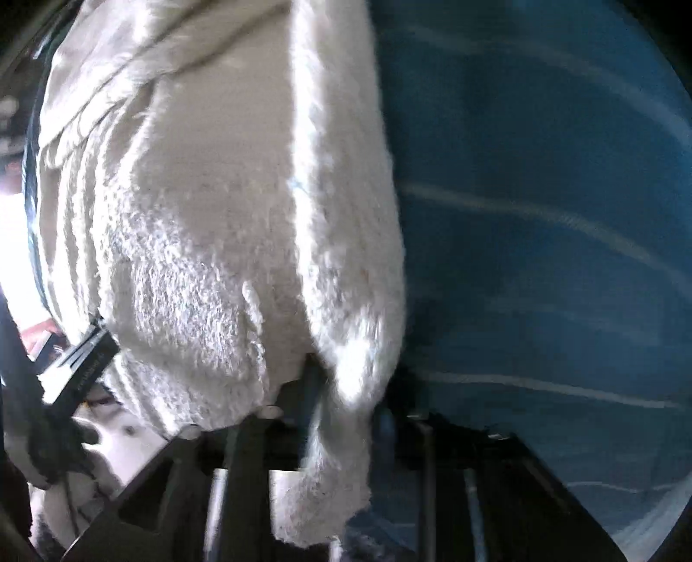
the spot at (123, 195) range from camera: 10.3 cm.
